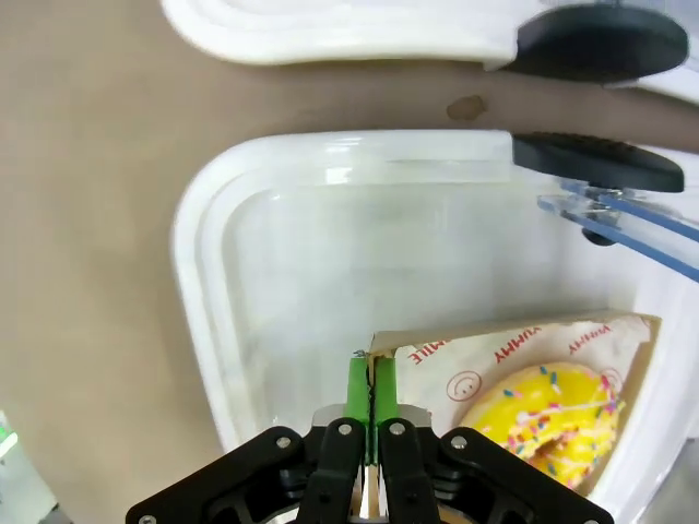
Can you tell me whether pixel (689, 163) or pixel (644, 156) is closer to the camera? pixel (644, 156)
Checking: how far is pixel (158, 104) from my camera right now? about 146 mm
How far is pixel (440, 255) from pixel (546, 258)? about 50 mm
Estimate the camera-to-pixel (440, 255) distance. about 165 mm
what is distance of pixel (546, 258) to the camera about 164 mm
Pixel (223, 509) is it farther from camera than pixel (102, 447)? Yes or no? no
